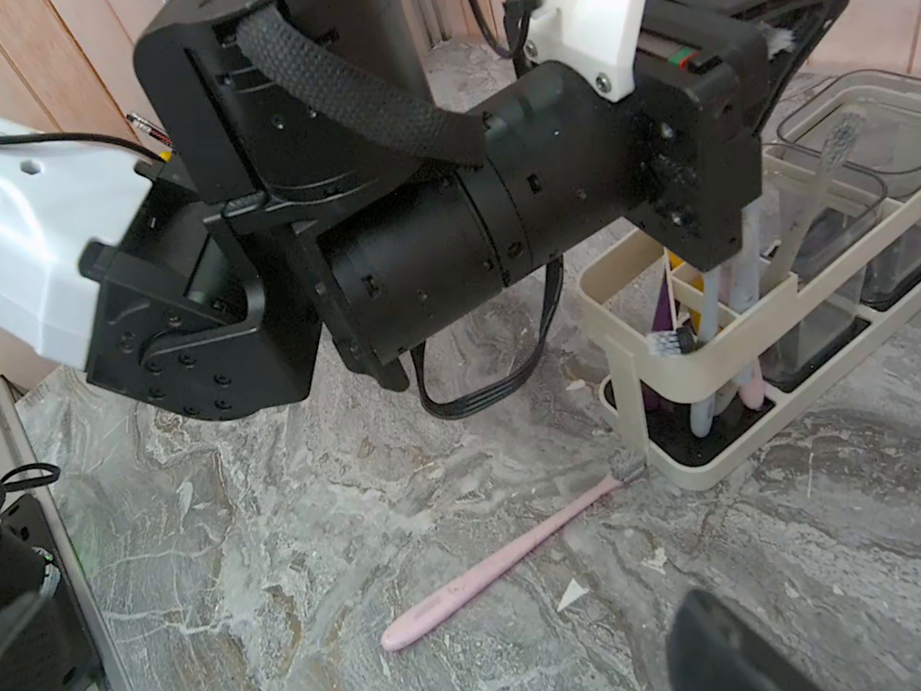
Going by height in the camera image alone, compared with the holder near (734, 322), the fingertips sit lower.
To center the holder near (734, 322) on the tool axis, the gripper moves 17 centimeters right and 7 centimeters down.
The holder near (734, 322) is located 27 centimeters from the end effector's fingertips.
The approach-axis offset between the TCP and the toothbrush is 20 centimeters.
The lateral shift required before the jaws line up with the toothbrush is 8 centimeters right.
